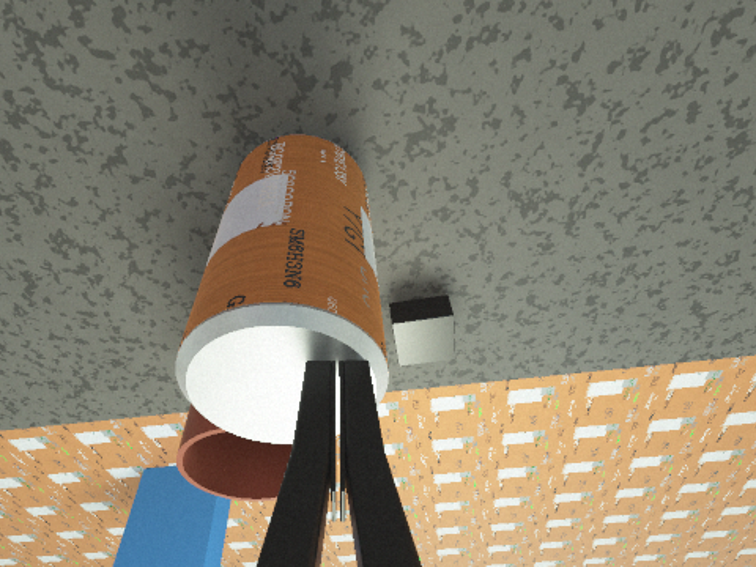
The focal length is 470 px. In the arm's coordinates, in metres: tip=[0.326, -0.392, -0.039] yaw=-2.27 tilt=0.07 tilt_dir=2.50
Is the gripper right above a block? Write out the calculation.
Block: at (422, 329)
Where the gripper would land: (337, 370)
Offset right in the image ≈ 0.050 m
Offset up in the image ≈ -0.091 m (measured in the arm's xy plane; from this camera angle, the point appears above the landing spot)
Image right, in the arm's axes = (cos(yaw), sin(yaw)) = (cos(-2.27), sin(-2.27)) = (-0.644, -0.765)
Image up, in the arm's axes = (-sin(yaw), cos(yaw)) = (0.765, -0.644)
Move = offset right * image right + offset up * image up = 0.050 * (-0.644, -0.765) + (-0.091) * (0.765, -0.644) = (-0.102, 0.020) m
Goal = tip + move = (0.326, -0.392) + (-0.102, 0.020) = (0.224, -0.372) m
Length of the move = sqrt((-0.102)^2 + 0.020^2) = 0.104 m
Lined up (within 0.02 m)? 0.104 >= 0.02, so no
